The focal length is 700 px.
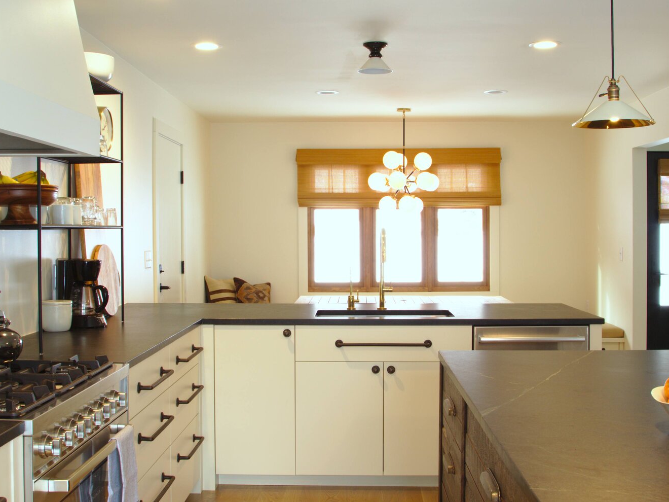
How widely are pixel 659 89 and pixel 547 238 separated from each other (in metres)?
2.12

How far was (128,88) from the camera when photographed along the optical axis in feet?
14.6

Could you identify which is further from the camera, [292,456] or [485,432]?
[292,456]

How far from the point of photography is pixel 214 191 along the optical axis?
282 inches

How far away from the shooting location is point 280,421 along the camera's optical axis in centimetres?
358

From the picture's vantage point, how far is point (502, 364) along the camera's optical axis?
2.36 meters

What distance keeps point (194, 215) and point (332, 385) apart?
128 inches

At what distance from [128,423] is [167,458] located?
0.56 meters

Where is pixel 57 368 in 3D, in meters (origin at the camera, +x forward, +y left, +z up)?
(2.13, 0.83, -0.35)

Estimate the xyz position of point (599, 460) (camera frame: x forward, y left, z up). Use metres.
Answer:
(1.38, -0.52, -0.41)

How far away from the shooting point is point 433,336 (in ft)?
11.3

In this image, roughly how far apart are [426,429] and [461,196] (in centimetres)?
395

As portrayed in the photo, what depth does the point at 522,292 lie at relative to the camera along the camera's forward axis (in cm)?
722

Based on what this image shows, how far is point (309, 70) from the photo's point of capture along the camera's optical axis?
4730 millimetres

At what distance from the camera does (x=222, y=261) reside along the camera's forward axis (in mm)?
7167

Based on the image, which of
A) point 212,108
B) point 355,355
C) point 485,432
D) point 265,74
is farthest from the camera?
point 212,108

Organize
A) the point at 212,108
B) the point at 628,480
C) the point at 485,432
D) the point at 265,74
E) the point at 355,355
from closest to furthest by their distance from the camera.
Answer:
the point at 628,480
the point at 485,432
the point at 355,355
the point at 265,74
the point at 212,108

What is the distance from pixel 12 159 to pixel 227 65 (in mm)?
1959

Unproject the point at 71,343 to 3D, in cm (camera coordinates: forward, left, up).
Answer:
(275, 102, -36)

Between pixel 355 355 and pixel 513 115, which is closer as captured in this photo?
pixel 355 355

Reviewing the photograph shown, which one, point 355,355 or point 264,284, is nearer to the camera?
point 355,355

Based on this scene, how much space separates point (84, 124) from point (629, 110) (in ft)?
5.99

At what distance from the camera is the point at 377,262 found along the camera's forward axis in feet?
23.5
